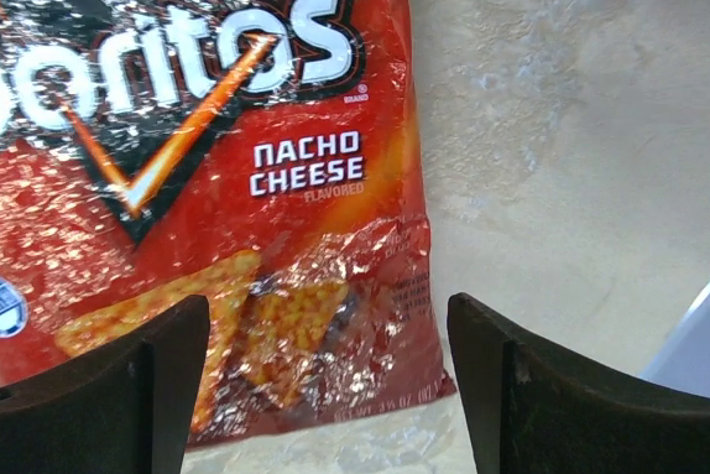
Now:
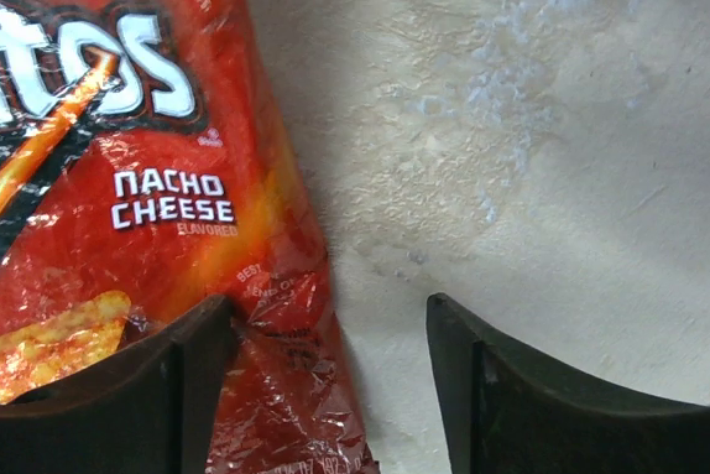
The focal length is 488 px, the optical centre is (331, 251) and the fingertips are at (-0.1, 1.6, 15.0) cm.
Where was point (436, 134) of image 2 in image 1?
[493, 103]
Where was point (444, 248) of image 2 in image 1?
[497, 193]
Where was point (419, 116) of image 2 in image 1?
[481, 90]
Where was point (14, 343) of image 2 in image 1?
[165, 293]
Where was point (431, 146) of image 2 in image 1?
[489, 113]
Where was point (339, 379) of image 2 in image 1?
[430, 317]
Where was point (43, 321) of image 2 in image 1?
[192, 274]
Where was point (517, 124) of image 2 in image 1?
[552, 92]
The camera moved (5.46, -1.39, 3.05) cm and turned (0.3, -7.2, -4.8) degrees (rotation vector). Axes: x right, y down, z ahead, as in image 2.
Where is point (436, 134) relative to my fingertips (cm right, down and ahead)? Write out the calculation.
Match in image 1: (493, 103)
Lens distortion: small
Without the rotation = (493, 103) rotated by (-0.3, 7.2, 4.8) degrees = (577, 115)
Parallax in x = 577 - 436 = 141 px
Pixels from centre = 577 - 331 = 246 px
Depth = (focal length * move right - pixels from centre * move ahead) / parallax = (488 * 5.46 - 246 * 3.05) / 141 = (2664.48 - 750.3) / 141 = 1914.18 / 141 = 13.6 cm
Right of the camera = (x - centre x) * depth / focal length = (436 - 331) * 13.6 / 488 = 2.9 cm
Down from the camera = (y - centre y) * depth / focal length = (134 - 251) * 13.6 / 488 = -3.3 cm
Offset = (right, down, depth) - fingertips = (2.9, -3.3, 13.6) - (-0.1, 1.6, 15.0) = (3.0, -4.9, -1.4) cm
Between the fingers? no
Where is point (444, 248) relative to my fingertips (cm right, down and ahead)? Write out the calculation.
Match in image 1: (497, 193)
Lens distortion: small
Without the rotation = (497, 193) rotated by (-0.3, 7.2, 4.8) degrees = (573, 210)
Parallax in x = 573 - 444 = 129 px
Pixels from centre = 573 - 331 = 242 px
Depth = (focal length * move right - pixels from centre * move ahead) / parallax = (488 * 5.46 - 242 * 3.05) / 129 = (2664.48 - 738.1) / 129 = 1926.38 / 129 = 14.9 cm
Right of the camera = (x - centre x) * depth / focal length = (444 - 331) * 14.9 / 488 = 3.5 cm
Down from the camera = (y - centre y) * depth / focal length = (248 - 251) * 14.9 / 488 = -0.1 cm
Offset = (right, down, depth) - fingertips = (3.5, -0.1, 14.9) - (-0.1, 1.6, 15.0) = (3.6, -1.7, -0.1) cm
Between the fingers? maybe
